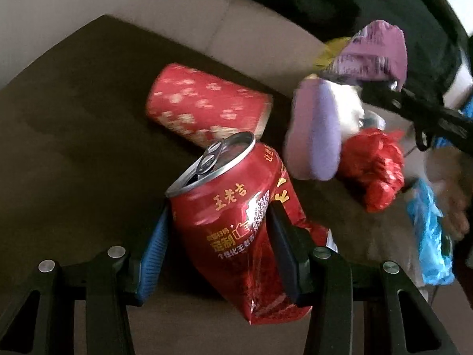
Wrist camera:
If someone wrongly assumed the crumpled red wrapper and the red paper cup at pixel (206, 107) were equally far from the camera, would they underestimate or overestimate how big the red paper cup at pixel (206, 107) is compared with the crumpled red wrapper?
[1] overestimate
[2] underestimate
1
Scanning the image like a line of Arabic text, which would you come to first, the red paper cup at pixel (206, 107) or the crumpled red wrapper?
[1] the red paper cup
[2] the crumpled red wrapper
2
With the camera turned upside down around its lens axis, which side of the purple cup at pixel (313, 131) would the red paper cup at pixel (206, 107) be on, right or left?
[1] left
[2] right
2
